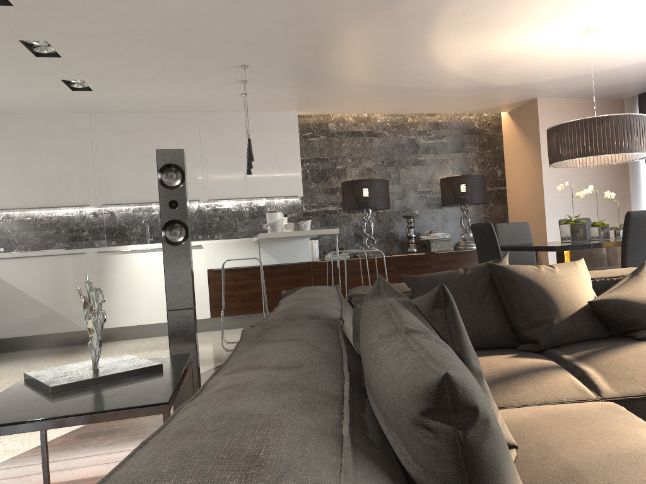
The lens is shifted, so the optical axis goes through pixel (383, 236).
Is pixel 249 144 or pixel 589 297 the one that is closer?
pixel 589 297

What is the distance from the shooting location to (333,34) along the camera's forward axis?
4312mm

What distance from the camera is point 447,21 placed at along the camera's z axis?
13.8 ft

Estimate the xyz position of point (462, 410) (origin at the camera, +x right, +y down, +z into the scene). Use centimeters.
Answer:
(10, 22, 71)

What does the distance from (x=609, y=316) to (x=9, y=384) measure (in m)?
4.23

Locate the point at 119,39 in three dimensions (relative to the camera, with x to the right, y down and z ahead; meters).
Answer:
(-1.96, -1.46, 4.11)

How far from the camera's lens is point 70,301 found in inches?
225

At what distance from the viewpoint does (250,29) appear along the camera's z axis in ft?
13.5

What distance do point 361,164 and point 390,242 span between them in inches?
42.7

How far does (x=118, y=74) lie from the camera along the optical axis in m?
4.91

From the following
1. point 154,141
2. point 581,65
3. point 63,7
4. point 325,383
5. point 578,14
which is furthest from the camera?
point 154,141

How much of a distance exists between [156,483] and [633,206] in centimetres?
765

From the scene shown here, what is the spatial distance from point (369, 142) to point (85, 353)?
4074 millimetres

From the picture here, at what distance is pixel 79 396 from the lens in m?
1.34

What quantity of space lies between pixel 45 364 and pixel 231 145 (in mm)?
2989

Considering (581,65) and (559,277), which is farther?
(581,65)

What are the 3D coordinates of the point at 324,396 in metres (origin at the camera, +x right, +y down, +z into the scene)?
(-0.09, 0.23, 0.80)

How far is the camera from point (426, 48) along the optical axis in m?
4.76

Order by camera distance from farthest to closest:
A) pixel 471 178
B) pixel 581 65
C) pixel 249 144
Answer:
pixel 471 178 > pixel 581 65 > pixel 249 144

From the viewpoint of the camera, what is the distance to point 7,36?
3915 millimetres

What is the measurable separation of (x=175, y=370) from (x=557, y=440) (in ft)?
3.40

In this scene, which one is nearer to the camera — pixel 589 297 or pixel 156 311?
pixel 589 297

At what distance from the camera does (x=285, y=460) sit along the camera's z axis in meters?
0.54
